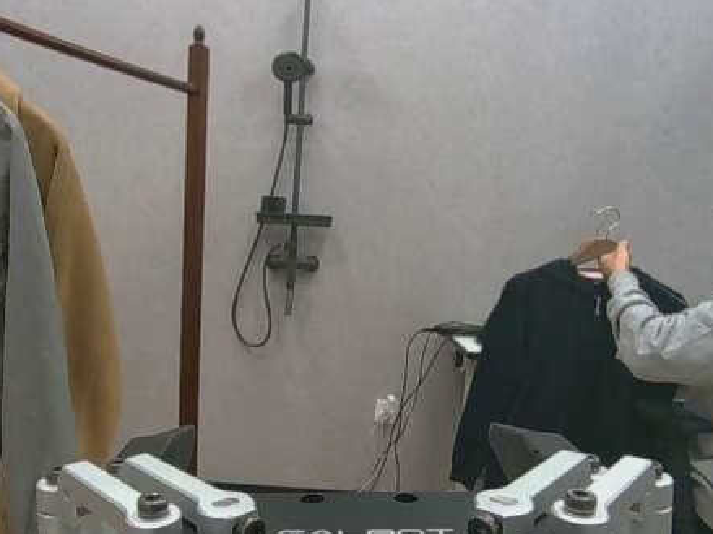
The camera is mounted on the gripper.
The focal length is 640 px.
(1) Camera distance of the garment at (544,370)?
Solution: 5.5 feet
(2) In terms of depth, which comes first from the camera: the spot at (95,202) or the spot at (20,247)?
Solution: the spot at (20,247)
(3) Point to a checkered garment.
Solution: I can't spot any checkered garment.
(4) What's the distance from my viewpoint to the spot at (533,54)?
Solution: 8.0 feet
